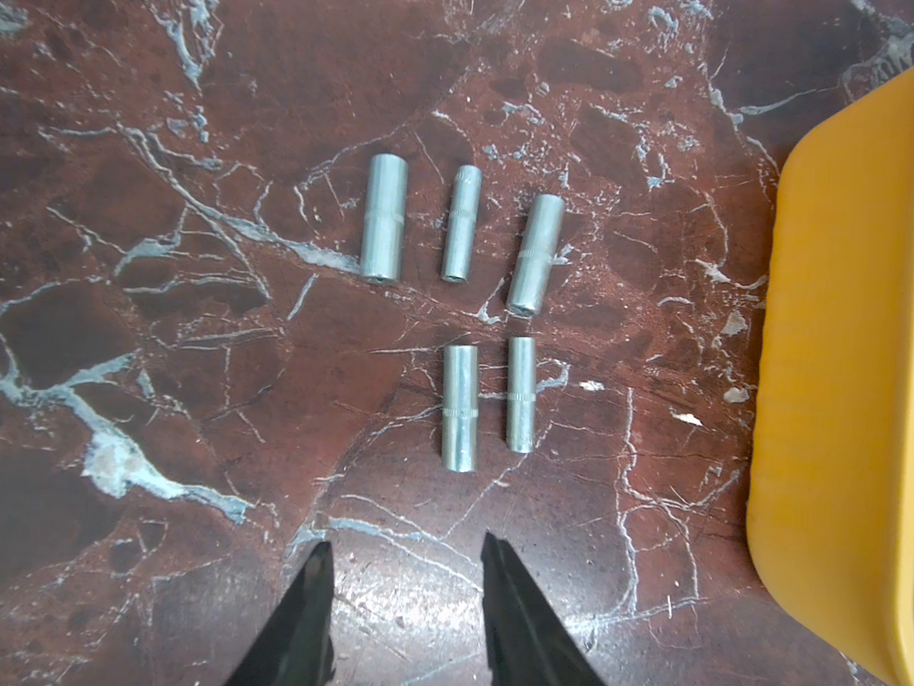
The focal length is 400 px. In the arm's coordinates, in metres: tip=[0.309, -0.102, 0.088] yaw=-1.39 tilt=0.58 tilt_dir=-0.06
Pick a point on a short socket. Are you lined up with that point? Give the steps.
Short socket: at (382, 249)
Spot straight below the gripper: (383, 476)
Gap right in the picture: about -0.002 m
Gap up in the picture: about 0.087 m
Picture right, in the arm's axes = (cos(yaw), sin(yaw)) = (cos(-1.39), sin(-1.39)) = (0.180, -0.984)
Picture up, in the arm's axes = (-sin(yaw), cos(yaw)) = (0.984, 0.180)
Move = gap right * picture right + gap up * picture up = -0.002 * (0.180, -0.984) + 0.087 * (0.984, 0.180) = (0.085, 0.018) m
New position = tip + move = (0.309, -0.102) + (0.085, 0.018) = (0.394, -0.084) m
Distance to move = sqrt(0.085^2 + 0.018^2) = 0.087 m
Lined up (within 0.02 m)? 0.087 >= 0.02, so no
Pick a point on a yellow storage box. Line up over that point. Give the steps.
Yellow storage box: at (869, 400)
Spot straight below the gripper: (383, 476)
Gap right in the picture: about 0.162 m
Gap up in the picture: about 0.030 m
Picture right, in the arm's axes = (cos(yaw), sin(yaw)) = (cos(-1.39), sin(-1.39)) = (0.180, -0.984)
Picture up, in the arm's axes = (-sin(yaw), cos(yaw)) = (0.984, 0.180)
Move = gap right * picture right + gap up * picture up = 0.162 * (0.180, -0.984) + 0.030 * (0.984, 0.180) = (0.059, -0.154) m
New position = tip + move = (0.309, -0.102) + (0.059, -0.154) = (0.368, -0.256) m
Distance to move = sqrt(0.059^2 + (-0.154)^2) = 0.165 m
Lined up before the move (within 0.02 m)? 0.165 >= 0.02, so no
